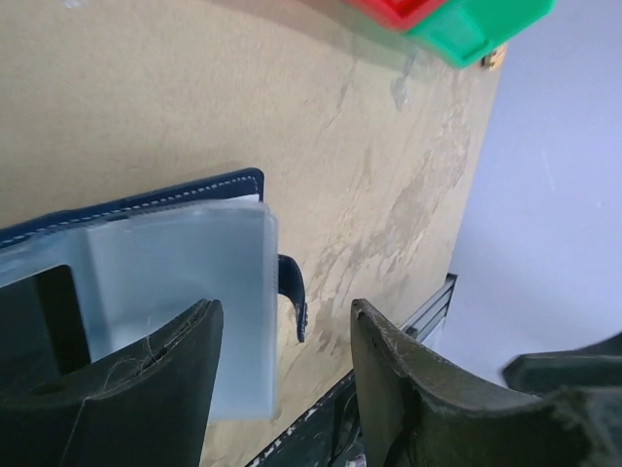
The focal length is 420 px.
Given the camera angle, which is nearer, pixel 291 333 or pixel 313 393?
pixel 291 333

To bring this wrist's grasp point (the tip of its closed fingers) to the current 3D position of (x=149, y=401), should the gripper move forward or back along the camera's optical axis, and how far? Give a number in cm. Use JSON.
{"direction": "back", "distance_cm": 7.1}

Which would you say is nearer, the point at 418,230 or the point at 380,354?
the point at 380,354

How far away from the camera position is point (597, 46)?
0.523 metres

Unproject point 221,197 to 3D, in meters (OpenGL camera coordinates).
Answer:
(-0.033, 0.013, -0.154)

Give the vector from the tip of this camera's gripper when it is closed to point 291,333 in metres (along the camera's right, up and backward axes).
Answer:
(-0.003, -0.037, -0.117)

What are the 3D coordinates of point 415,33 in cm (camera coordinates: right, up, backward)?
(5.2, 10.0, -20.9)

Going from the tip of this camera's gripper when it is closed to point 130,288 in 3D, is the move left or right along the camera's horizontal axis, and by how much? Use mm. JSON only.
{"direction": "left", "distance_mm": 49}

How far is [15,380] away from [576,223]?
631 mm

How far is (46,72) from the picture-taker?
106 millimetres

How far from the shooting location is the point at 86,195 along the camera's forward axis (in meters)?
0.125

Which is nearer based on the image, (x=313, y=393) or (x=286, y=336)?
(x=286, y=336)

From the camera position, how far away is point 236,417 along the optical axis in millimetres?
175

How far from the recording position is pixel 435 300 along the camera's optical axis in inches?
24.16

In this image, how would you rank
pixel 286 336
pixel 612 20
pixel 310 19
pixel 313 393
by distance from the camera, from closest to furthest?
pixel 310 19, pixel 286 336, pixel 313 393, pixel 612 20

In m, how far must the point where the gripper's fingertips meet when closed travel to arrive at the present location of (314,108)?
0.114

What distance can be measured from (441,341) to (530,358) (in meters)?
0.550

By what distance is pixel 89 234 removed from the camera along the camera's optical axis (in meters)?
0.120

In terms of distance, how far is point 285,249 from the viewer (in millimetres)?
229

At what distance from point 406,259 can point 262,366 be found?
301mm

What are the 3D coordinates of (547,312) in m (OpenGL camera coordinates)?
(0.339, -0.114, -0.597)

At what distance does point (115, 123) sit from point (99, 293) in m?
0.052

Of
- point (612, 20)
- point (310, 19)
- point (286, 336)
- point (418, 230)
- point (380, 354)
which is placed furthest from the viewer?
point (612, 20)

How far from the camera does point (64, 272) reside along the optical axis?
113 millimetres

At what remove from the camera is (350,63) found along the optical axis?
0.765 feet

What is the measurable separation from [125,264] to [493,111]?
593 mm

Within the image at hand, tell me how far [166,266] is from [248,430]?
0.161 m
